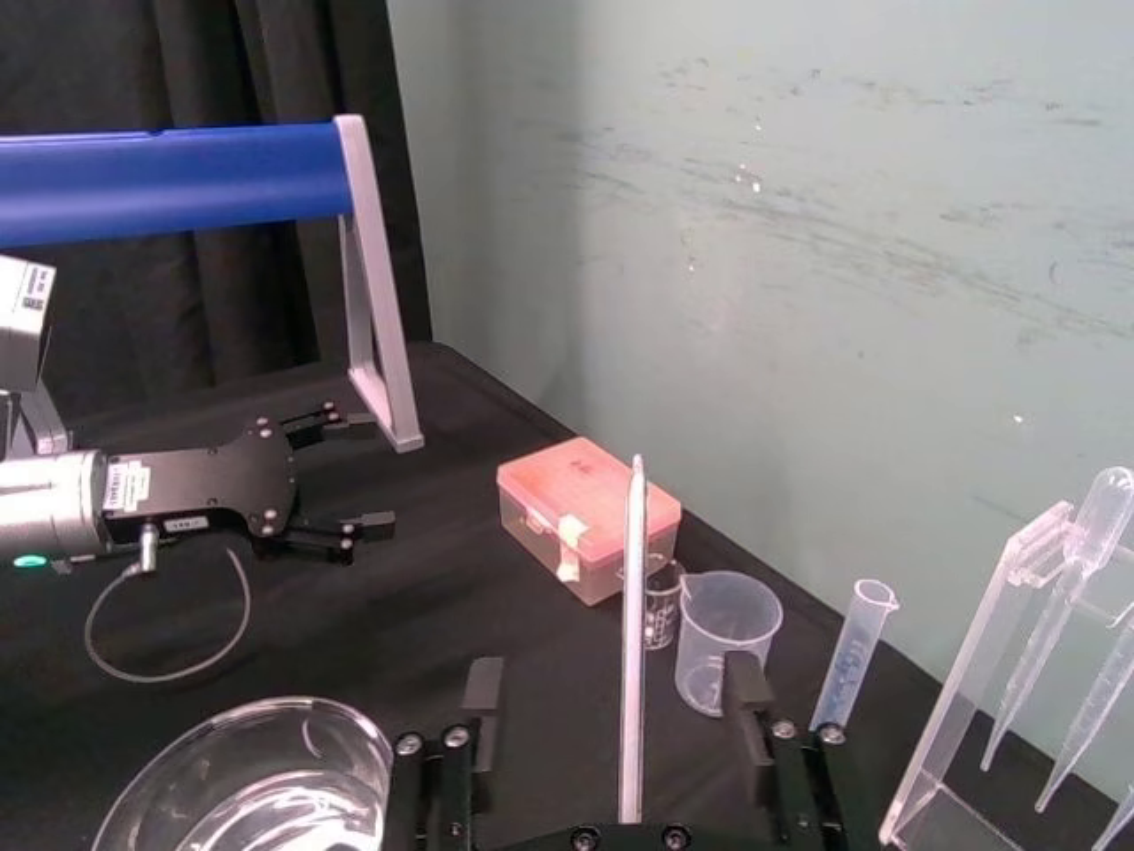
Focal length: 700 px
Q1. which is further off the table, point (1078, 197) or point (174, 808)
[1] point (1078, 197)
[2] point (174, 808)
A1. [1] point (1078, 197)

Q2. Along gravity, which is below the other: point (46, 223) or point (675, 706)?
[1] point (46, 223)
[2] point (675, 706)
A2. [2] point (675, 706)

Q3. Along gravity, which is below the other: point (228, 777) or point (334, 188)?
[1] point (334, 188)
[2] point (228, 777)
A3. [2] point (228, 777)

